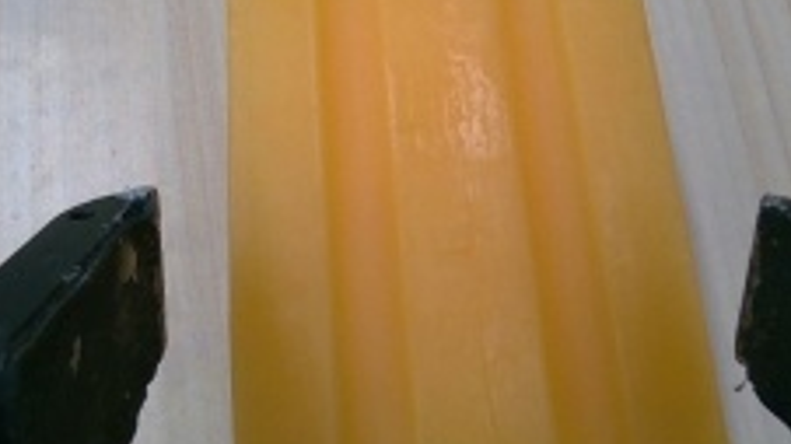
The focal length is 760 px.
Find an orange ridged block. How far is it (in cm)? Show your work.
Location: (474, 361)
Edge pixels: (232, 203), (676, 186)
Size in pixels = sqrt((676 - 232)^2 + (203 - 186)^2) = 444 px
Real size ≈ 7.0 cm
Depth = focal length * real size / size in pixels = 760 * 7.0 / 444 = 12.0 cm
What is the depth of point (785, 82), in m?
0.218
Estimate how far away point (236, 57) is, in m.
0.124
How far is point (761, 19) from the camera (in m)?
0.223
